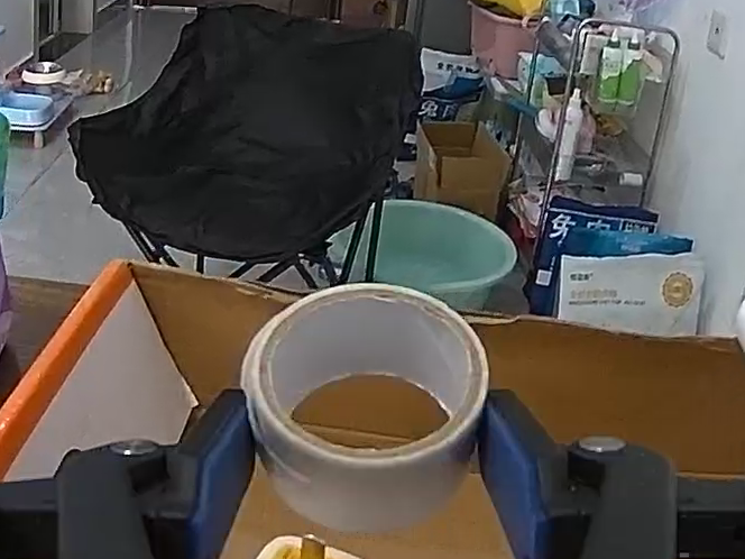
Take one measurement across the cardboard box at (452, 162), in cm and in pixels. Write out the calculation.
Actual span: about 23.2 cm
Edges: (417, 153), (505, 177)
Apparent span = sqrt((505 - 417)^2 + (177 - 153)^2) = 91 px
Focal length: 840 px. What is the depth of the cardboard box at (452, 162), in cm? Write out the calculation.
Depth = focal length * actual span / apparent span = 840 * 23.2 / 91 = 214.2 cm
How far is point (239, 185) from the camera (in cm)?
141.6
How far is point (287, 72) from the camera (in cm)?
152.1
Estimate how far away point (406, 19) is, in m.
2.885
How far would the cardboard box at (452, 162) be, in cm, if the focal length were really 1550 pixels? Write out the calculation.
Depth = focal length * actual span / apparent span = 1550 * 23.2 / 91 = 395.2 cm
